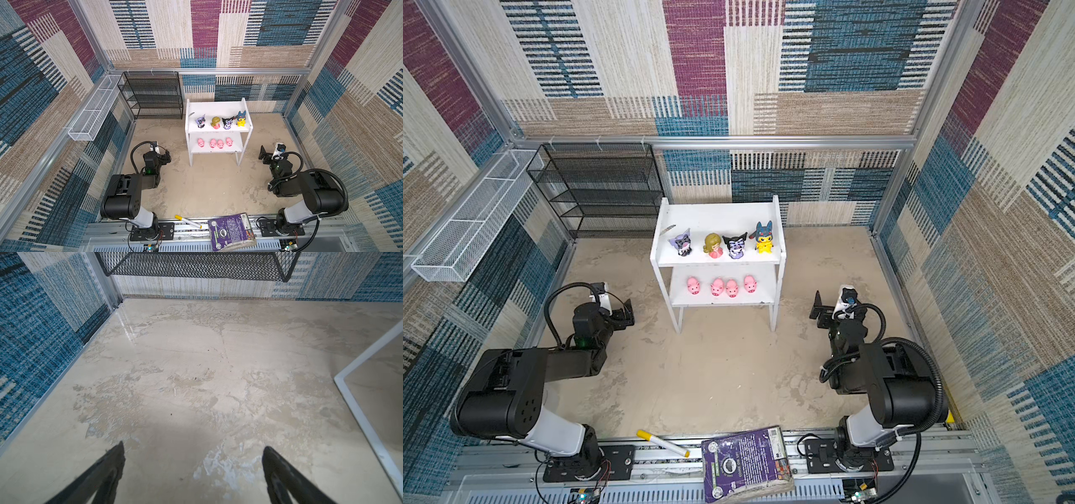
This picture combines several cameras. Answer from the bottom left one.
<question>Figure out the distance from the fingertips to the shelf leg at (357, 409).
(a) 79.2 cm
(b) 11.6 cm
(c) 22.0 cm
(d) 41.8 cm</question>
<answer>c</answer>
